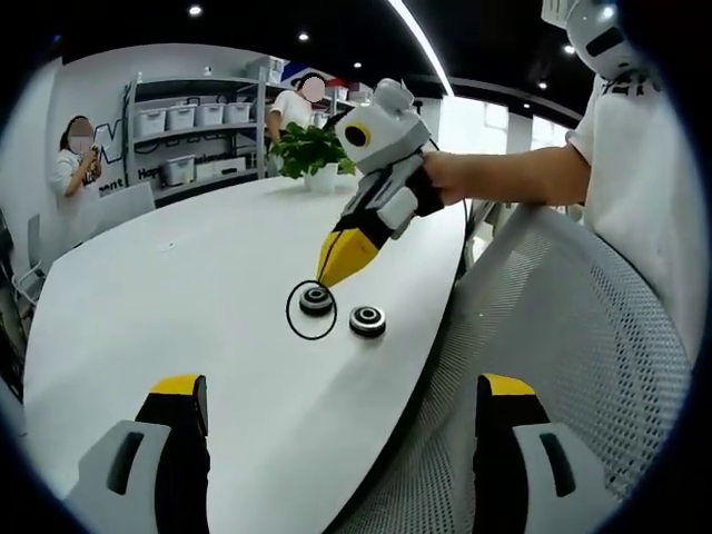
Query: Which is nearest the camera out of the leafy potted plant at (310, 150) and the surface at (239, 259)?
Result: The surface at (239, 259).
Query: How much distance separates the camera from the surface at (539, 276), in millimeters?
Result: 187 mm.
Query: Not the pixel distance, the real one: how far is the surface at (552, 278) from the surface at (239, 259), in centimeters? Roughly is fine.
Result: 47 cm.
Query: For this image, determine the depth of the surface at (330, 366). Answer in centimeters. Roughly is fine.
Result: 22 cm.
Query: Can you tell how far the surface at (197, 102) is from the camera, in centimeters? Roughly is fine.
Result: 173 cm.
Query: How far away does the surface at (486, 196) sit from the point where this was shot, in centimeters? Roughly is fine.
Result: 24 cm.
